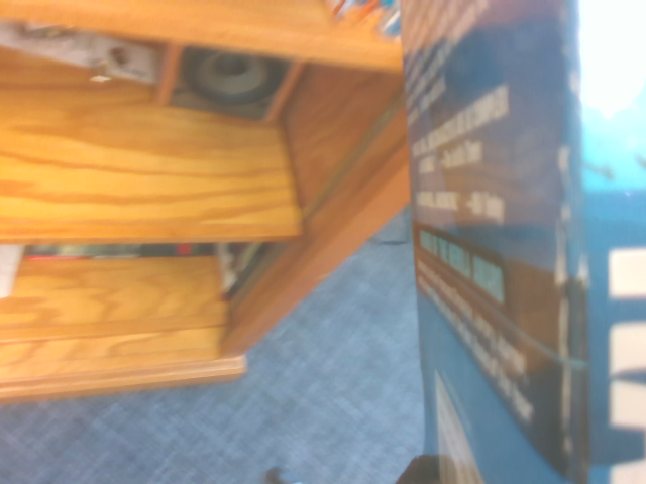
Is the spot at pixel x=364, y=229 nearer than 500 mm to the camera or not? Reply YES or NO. NO
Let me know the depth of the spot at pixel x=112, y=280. Approx. 1006 mm
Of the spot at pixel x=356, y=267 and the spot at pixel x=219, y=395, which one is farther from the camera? The spot at pixel x=356, y=267
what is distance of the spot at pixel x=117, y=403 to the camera Approx. 1043 mm
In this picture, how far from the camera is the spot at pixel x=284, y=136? Approx. 795 mm
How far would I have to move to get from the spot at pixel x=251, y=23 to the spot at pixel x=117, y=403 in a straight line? Approx. 822 mm
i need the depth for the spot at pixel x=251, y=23 Approx. 407 mm
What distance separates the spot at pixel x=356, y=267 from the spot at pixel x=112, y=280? Approx. 543 mm
